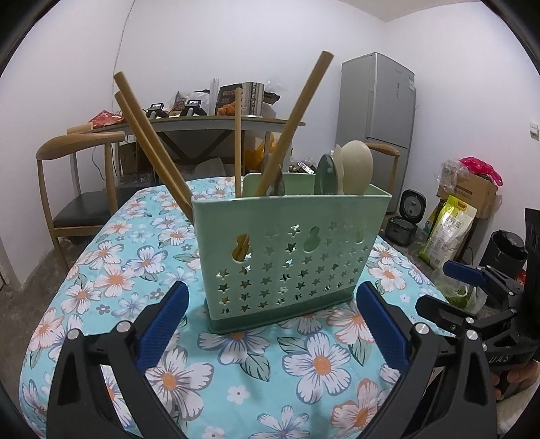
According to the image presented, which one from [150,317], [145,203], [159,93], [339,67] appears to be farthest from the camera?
[339,67]

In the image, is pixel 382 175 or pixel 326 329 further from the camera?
pixel 382 175

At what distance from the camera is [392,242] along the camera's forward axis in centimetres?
145.3

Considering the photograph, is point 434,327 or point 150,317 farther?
point 434,327

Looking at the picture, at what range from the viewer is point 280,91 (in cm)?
163.7

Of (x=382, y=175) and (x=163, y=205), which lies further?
(x=382, y=175)

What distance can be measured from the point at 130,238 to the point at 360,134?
77.85 inches

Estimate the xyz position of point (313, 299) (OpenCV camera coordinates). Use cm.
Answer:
(4.7, 7.7, 21.2)

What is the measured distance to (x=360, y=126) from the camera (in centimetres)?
165.3

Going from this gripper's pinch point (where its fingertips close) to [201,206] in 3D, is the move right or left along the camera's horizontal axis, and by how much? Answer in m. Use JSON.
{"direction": "left", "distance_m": 0.042}

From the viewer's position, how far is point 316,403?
119 millimetres

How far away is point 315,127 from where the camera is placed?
6.662 feet

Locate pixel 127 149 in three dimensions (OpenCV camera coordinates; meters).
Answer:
(-1.118, -0.617, 1.262)

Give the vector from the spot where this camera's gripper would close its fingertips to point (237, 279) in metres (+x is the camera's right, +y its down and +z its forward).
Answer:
(-0.026, 0.006, 0.031)

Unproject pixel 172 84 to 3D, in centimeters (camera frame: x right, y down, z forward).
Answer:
(-97.5, -143.1, 153.6)

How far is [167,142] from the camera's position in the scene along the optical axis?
1.52m

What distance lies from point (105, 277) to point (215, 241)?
0.21m

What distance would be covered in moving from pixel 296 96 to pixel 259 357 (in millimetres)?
2269

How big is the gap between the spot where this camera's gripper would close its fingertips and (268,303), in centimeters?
7.1

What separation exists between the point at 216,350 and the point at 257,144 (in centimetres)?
203.0

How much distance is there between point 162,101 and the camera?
1597 millimetres

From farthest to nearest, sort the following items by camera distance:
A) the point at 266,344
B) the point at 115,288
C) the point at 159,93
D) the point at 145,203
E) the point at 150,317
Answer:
the point at 159,93 > the point at 145,203 > the point at 115,288 > the point at 266,344 > the point at 150,317

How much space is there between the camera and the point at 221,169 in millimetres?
1359

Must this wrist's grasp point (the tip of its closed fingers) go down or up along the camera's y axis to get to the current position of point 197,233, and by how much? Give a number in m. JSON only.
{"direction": "up", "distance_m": 0.031}

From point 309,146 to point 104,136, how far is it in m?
2.03

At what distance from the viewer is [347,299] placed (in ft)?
0.77

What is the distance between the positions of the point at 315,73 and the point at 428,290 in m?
0.33
